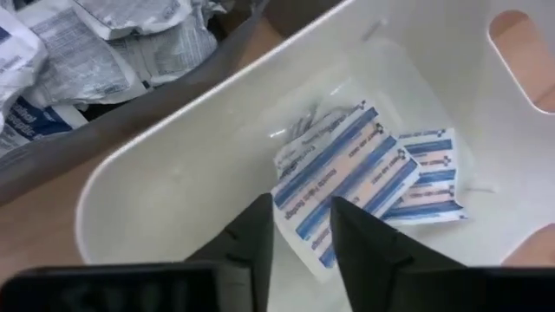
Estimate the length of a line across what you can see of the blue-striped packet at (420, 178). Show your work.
Physical size ≈ 5.6 cm
Edges: (415, 133), (425, 223)
Apparent size = √((425 - 415)² + (223 - 133)²) = 91 px
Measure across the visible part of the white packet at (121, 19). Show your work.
Physical size ≈ 4.6 cm
Edges: (81, 19), (184, 19)
Apparent size = 184 - 81 = 103 px
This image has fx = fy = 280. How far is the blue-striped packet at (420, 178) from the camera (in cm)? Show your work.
Depth = focal length · physical size / apparent size = 280 · 5.6 / 91 = 17.2 cm
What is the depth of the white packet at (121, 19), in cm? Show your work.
Depth = focal length · physical size / apparent size = 280 · 4.6 / 103 = 12.5 cm
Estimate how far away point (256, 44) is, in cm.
17.0
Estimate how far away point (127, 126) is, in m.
0.147
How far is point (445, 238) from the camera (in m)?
0.160
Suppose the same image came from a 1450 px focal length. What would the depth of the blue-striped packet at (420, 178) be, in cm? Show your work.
Depth = focal length · physical size / apparent size = 1450 · 5.6 / 91 = 89.2 cm
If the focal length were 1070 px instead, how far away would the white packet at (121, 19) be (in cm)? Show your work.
Depth = focal length · physical size / apparent size = 1070 · 4.6 / 103 = 47.8 cm
